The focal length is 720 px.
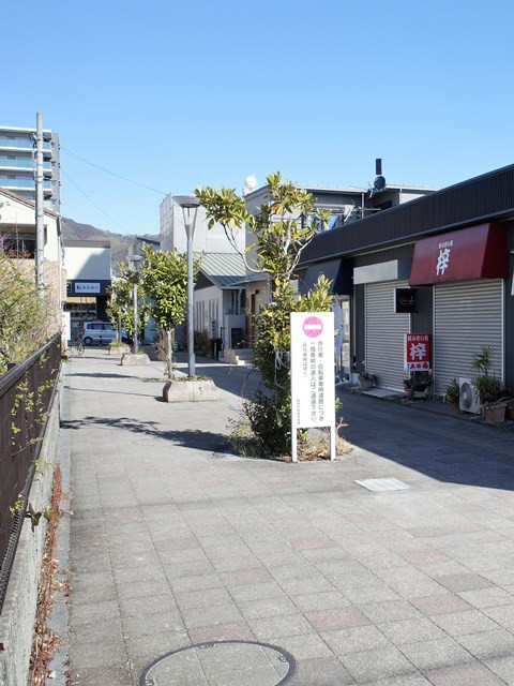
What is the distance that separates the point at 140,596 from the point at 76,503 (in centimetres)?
291

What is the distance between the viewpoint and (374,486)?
343 inches

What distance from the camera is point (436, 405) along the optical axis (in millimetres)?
15930

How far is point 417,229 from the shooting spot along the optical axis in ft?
54.4

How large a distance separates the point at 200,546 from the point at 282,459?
3839 mm

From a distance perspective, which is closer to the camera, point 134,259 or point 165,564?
point 165,564

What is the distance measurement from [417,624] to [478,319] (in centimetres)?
1117

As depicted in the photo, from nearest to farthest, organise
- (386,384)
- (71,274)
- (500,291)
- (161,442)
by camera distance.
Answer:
(161,442)
(500,291)
(386,384)
(71,274)

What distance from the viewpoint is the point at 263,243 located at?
10.7 meters

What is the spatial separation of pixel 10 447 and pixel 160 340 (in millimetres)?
20185

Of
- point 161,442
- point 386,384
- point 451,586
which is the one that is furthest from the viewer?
point 386,384

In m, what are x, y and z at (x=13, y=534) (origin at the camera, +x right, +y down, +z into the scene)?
(-1.39, 1.09, 4.10)

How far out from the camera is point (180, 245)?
181 ft

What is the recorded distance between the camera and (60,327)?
70.6 ft

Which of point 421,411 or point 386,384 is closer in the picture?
point 421,411

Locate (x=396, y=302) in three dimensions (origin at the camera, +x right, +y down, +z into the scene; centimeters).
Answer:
(341, -98, 1755)

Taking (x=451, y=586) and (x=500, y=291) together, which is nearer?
(x=451, y=586)

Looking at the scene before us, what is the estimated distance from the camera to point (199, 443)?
11.8m

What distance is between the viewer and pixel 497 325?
14477mm

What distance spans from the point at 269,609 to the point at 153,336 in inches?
1984

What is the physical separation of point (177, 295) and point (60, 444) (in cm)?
1127

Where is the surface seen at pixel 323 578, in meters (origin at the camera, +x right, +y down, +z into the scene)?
(0.53, 1.87, 5.71)

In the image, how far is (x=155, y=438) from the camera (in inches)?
481
